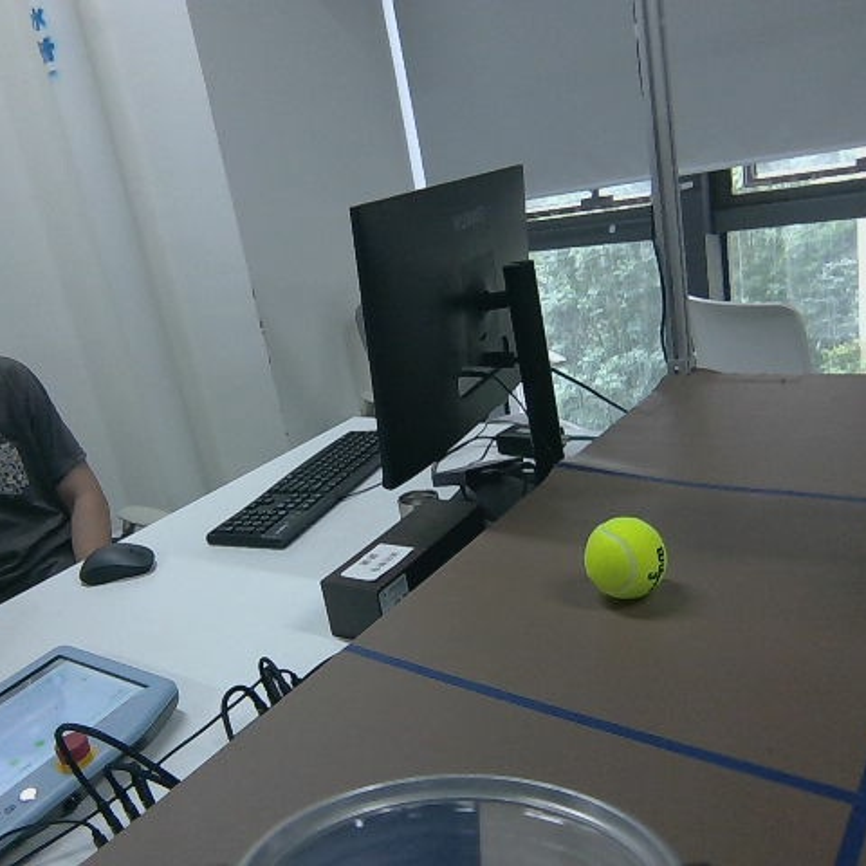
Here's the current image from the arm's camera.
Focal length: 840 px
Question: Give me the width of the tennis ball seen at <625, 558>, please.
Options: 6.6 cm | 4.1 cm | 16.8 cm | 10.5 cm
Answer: 6.6 cm

